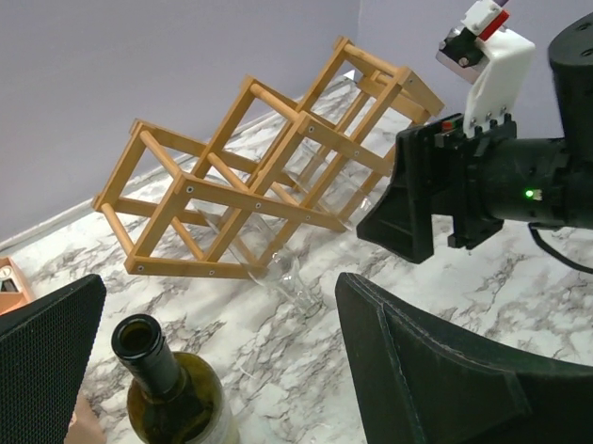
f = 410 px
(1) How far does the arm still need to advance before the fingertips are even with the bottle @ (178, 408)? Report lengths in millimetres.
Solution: about 7 millimetres
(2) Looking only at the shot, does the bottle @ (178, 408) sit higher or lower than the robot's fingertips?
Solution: lower
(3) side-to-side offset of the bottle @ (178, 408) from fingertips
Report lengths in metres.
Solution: left: 0.035 metres
